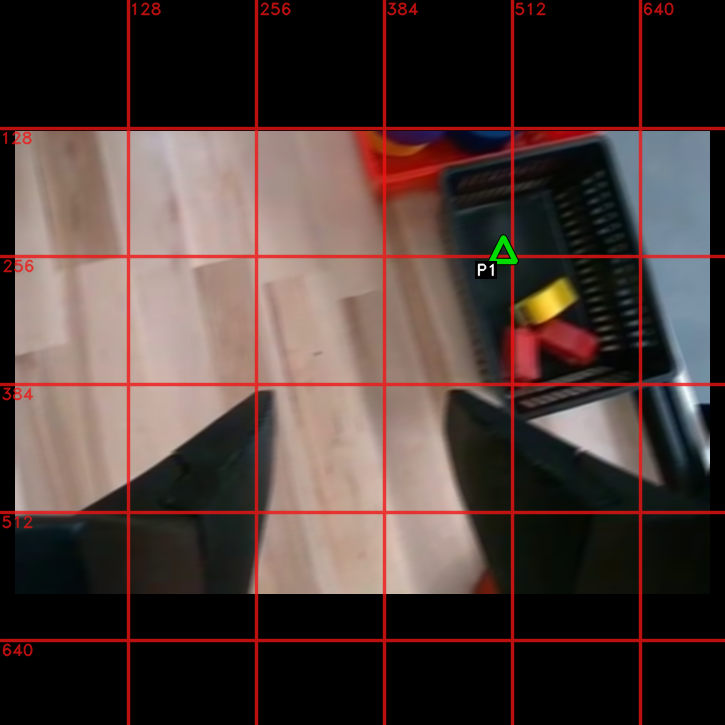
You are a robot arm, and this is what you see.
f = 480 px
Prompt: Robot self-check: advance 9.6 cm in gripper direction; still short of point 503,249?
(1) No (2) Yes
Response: 2

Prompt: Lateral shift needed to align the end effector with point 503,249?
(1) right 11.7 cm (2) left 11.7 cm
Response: 1

